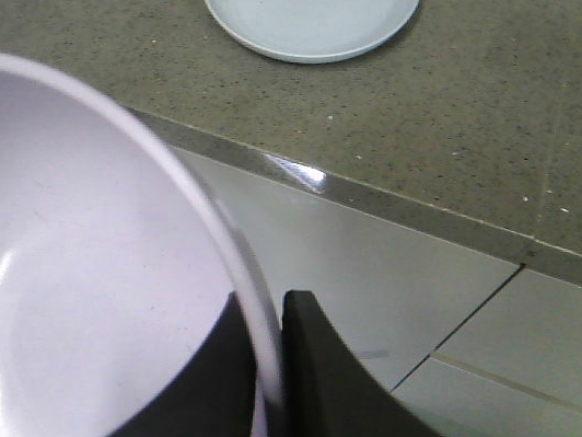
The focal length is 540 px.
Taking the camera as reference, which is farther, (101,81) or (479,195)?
(101,81)

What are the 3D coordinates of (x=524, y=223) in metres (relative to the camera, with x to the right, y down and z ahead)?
(0.194, 0.004, 0.462)

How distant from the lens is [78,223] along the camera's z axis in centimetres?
16.6

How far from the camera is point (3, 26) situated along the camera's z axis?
54.5cm

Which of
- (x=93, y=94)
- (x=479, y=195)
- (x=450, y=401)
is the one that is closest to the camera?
(x=93, y=94)

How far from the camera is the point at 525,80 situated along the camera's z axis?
1.757ft

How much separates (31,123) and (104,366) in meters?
0.074

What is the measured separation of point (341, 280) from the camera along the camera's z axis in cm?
67.5

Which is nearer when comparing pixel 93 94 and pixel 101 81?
pixel 93 94

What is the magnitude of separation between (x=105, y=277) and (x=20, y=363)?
0.117 ft

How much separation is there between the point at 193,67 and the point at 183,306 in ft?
1.384

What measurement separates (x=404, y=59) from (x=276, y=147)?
166 millimetres

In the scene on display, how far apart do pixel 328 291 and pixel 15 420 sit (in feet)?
1.782

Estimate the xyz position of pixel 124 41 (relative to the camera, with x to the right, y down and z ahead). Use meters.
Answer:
(-0.172, -0.183, 0.547)

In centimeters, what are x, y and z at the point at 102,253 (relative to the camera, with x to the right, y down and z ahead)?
(-5.8, 1.1, 16.7)

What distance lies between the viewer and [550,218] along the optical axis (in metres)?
0.465

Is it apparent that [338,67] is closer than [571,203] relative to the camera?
No

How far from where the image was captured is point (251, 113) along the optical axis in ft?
1.672

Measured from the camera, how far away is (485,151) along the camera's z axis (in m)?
0.493

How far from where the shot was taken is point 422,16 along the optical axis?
1.873 feet

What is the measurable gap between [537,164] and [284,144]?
22.4 cm

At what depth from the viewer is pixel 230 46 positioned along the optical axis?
0.551 m

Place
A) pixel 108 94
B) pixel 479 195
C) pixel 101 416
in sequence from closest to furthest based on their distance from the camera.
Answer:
pixel 101 416, pixel 479 195, pixel 108 94
